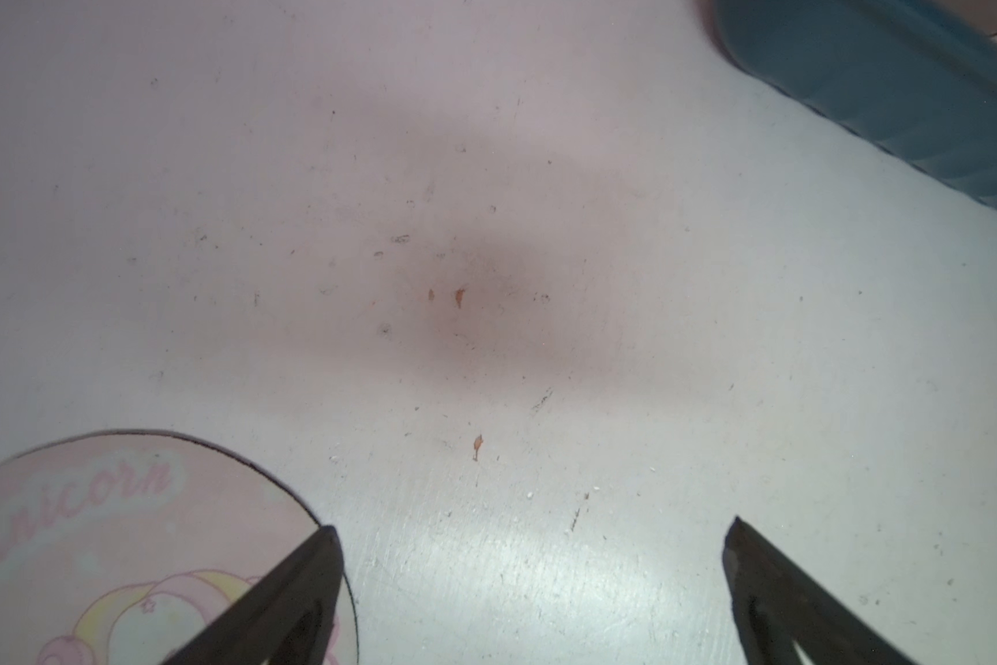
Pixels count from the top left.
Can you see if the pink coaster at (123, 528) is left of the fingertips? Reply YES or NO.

YES.

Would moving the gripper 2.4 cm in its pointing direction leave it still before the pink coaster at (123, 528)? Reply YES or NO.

YES.

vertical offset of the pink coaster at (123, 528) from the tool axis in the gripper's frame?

Down by 4.8 cm.

